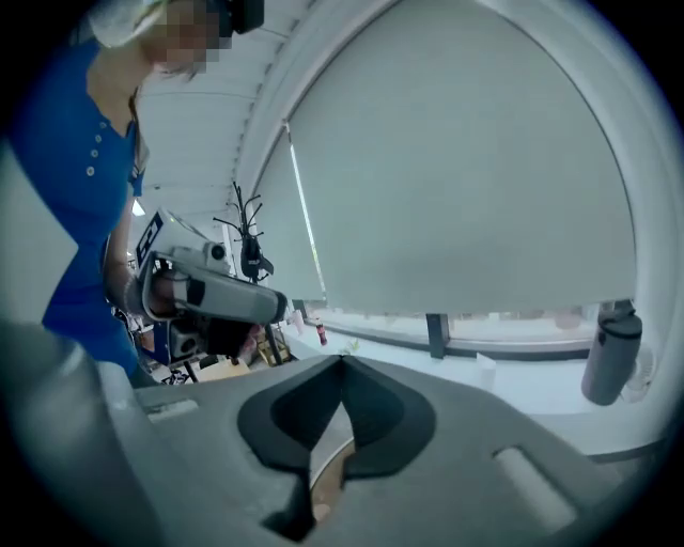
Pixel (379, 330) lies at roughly 1.2m from the camera.
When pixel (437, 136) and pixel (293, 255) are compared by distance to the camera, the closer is pixel (437, 136).
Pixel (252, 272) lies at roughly 1.1m from the camera.
